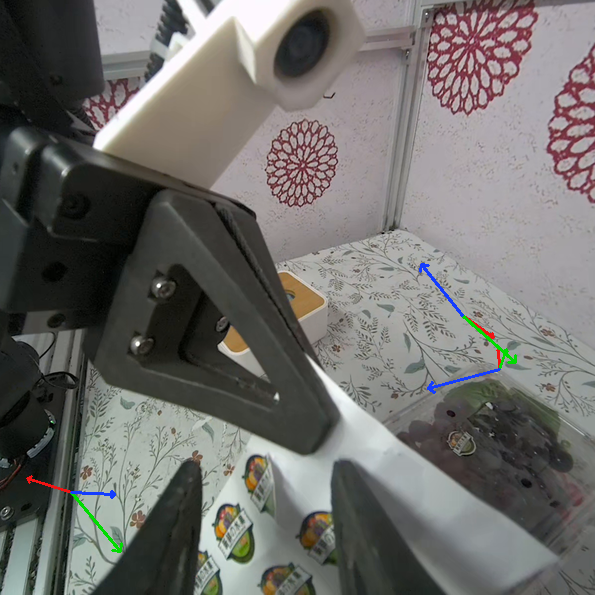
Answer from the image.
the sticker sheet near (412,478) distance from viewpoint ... 8.9 cm
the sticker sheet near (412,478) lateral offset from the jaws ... 3.8 cm to the right
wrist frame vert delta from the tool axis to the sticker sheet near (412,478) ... 0.6 cm up
